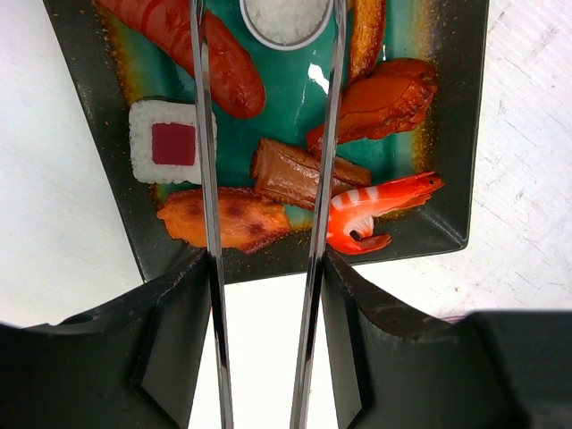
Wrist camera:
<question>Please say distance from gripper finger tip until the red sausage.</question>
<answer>3.3 inches</answer>
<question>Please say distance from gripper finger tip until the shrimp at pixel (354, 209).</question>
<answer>2.7 inches</answer>
